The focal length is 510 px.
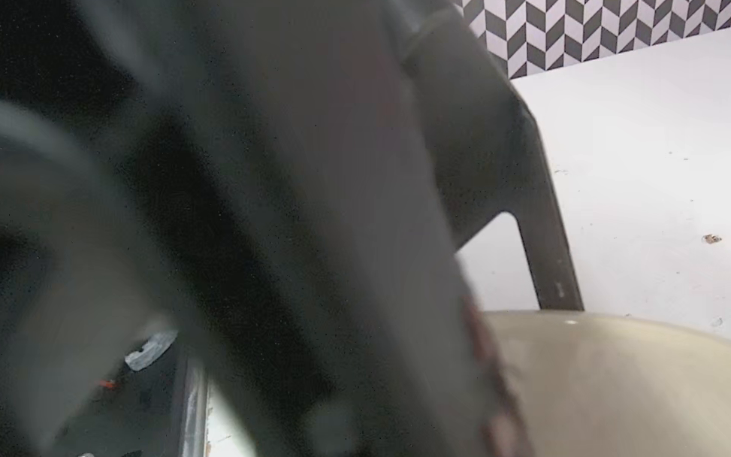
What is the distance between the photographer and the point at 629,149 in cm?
41.2

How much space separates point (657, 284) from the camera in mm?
280

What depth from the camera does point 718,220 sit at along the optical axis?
316 millimetres

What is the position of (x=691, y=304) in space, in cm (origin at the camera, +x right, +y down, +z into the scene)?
(18.9, 4.0, 26.1)

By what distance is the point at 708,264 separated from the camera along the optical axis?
0.285 meters

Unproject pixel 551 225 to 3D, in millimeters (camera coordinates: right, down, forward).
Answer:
(41, -1, 106)

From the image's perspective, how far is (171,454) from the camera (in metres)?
0.248

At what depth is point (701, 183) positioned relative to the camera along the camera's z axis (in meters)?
0.354

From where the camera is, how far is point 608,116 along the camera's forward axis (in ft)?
1.547

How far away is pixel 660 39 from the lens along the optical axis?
1.992ft

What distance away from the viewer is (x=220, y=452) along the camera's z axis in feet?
0.837
